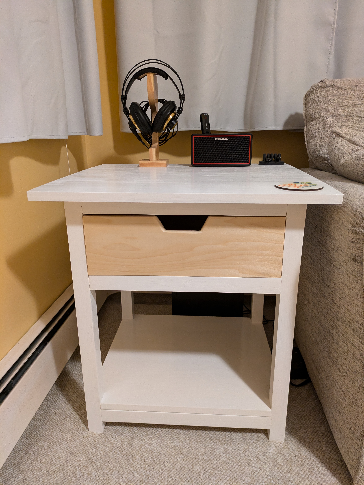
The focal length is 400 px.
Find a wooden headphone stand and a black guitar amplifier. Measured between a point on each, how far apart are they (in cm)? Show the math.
Wooden headphone stand: at (154, 136), depth: about 115.7 cm
Black guitar amplifier: at (221, 150), depth: about 111.8 cm
Difference in the image plane: about 19.4 cm
Depth difference = 115.7 - 111.8 = 3.9 cm
Total distance = sqrt(difference in the image plane^2 + depth difference^2) = sqrt(19.4^2 + 3.9^2) = 19.8 cm
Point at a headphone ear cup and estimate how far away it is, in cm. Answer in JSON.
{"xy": [140, 119], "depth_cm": 108.9}
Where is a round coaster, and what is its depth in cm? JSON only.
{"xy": [299, 186], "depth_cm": 82.2}
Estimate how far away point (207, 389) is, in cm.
101.4
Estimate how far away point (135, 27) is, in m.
1.277
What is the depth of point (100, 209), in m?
0.850
